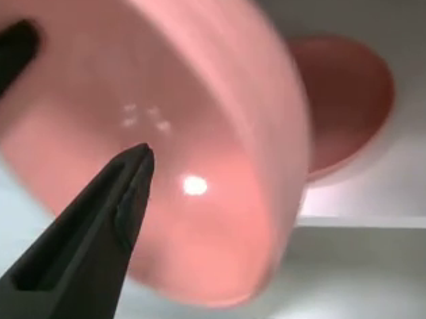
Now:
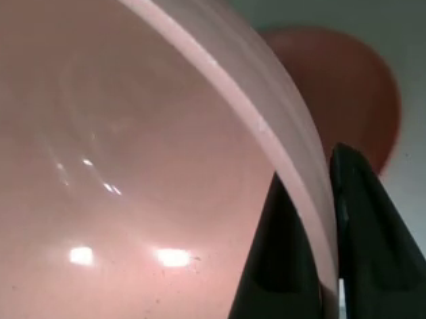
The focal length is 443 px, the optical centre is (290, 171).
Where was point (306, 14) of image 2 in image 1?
[339, 27]
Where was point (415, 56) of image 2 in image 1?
[410, 69]
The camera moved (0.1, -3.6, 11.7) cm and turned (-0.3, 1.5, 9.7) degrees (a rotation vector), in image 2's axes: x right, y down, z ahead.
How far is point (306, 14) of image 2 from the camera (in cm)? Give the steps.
In image 1: (339, 27)
Lens distortion: small
With the camera's turn undone = (339, 27) rotated by (0.3, -1.5, -9.7) degrees = (302, 19)
Parallax in y = 19 − 14 = 5 px, too small to triangulate
Depth by eye ≈ 32.6 cm
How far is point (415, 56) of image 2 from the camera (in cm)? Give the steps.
In image 1: (410, 69)
Lens distortion: small
With the camera's turn undone = (410, 69) rotated by (0.3, -1.5, -9.7) degrees = (379, 49)
Parallax in x = 379 − 415 = -36 px
Pixels from centre = 379 − 290 = 89 px
Depth = (focal length × move right − pixels from centre × move ahead) / parallax = (443 × 0.1 − 89 × 11.7) / (-36) = (44.3 − 1041.3) / (-36) = -997 / (-36) = 27.7 cm
